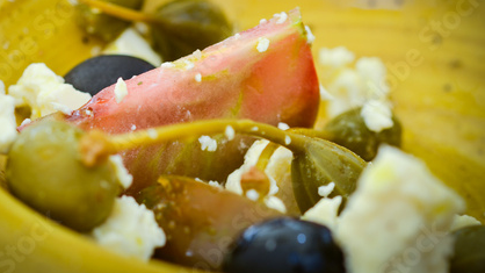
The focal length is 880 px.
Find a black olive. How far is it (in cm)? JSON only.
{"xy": [105, 71], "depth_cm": 18.6}
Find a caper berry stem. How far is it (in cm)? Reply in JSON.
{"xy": [182, 130], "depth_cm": 14.6}
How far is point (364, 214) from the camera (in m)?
0.136
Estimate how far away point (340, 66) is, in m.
0.222
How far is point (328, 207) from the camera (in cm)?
15.0
